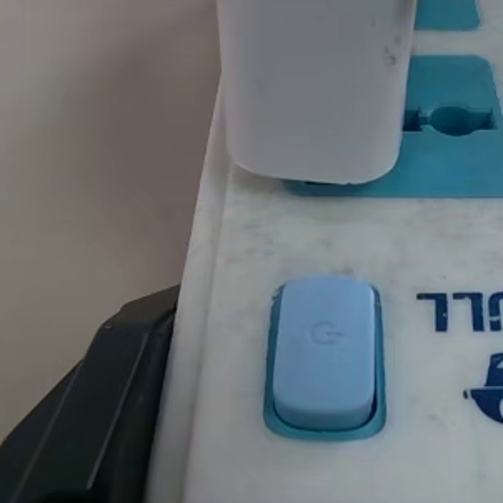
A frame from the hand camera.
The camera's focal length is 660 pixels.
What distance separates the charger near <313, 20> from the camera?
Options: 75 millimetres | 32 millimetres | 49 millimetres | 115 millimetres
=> 75 millimetres
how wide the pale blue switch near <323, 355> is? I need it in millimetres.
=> 11 millimetres.
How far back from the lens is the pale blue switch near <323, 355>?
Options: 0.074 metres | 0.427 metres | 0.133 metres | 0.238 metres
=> 0.074 metres
